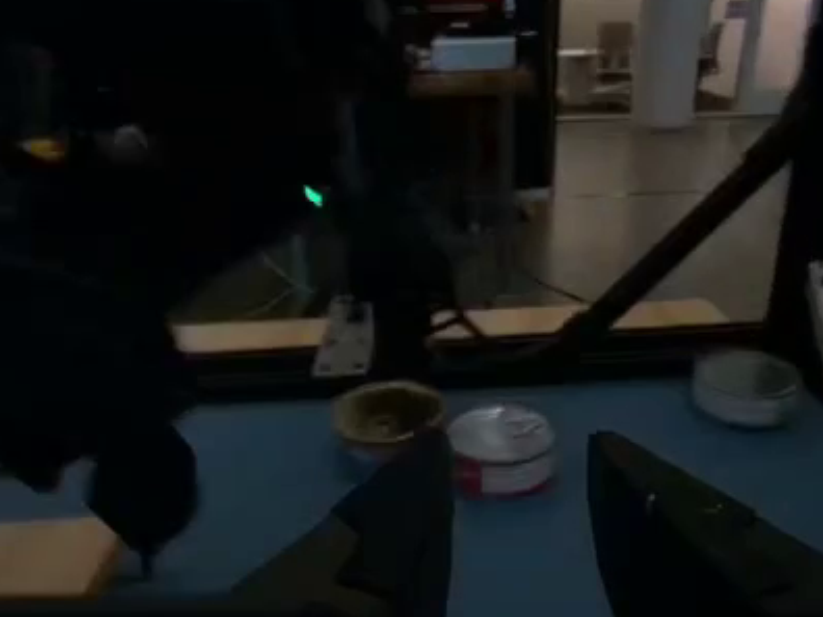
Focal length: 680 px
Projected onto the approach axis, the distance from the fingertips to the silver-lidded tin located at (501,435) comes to 34.1 centimeters.
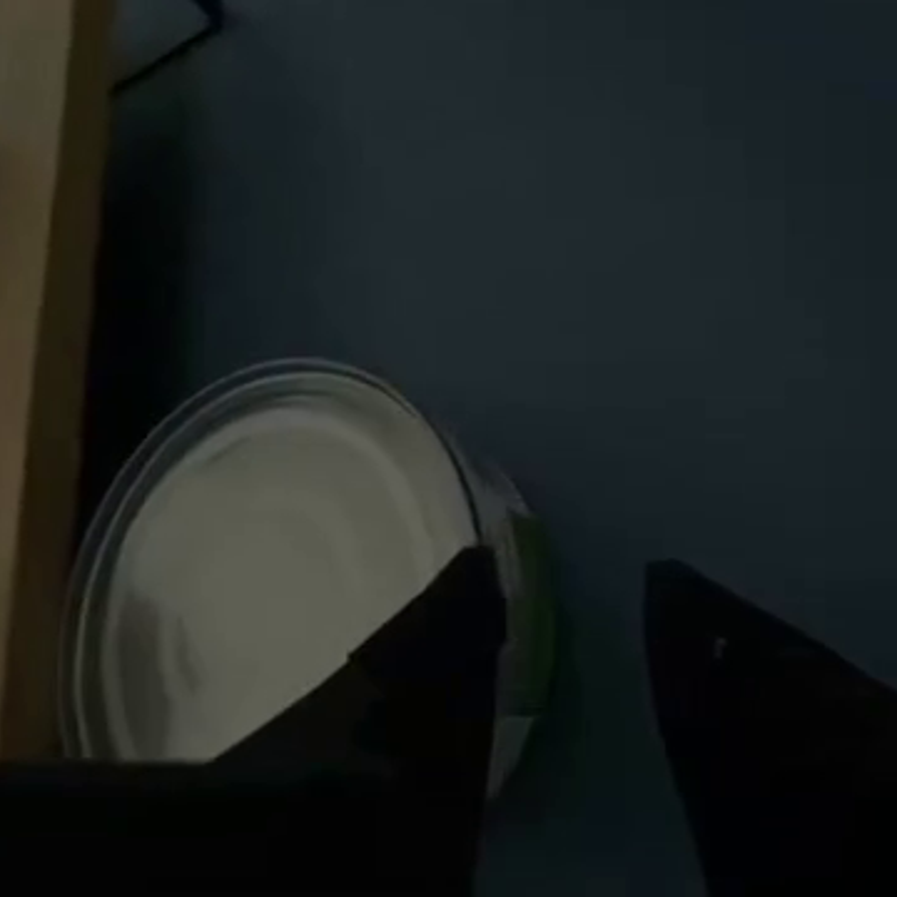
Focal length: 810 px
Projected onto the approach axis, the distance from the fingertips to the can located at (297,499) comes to 2.1 centimeters.
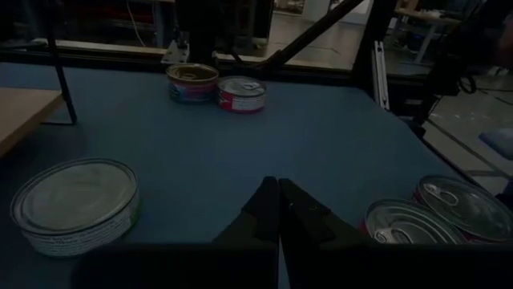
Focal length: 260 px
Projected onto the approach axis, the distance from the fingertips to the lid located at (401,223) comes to 9.4 centimeters.
